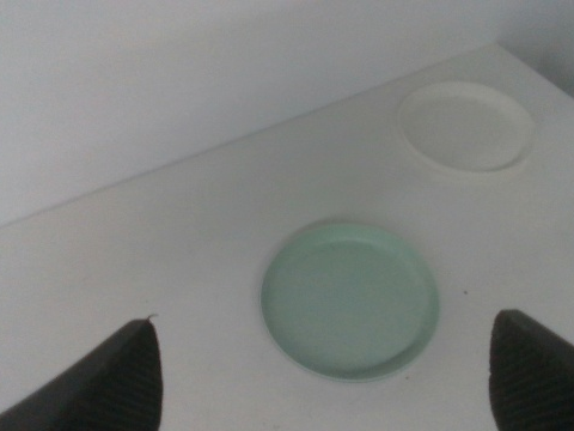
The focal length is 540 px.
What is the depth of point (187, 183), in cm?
69.8
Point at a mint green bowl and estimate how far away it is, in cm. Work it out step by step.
Position in the image: (349, 297)
Opposite edges: (261, 302), (437, 302)
Span in the image = 437 - 261 = 176 px
Real span ~ 18.6 cm
Distance from the camera = focal length * real span / span in the image = 540 * 18.6 / 176 = 57.1 cm
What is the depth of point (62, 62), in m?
0.547
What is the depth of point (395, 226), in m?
0.659
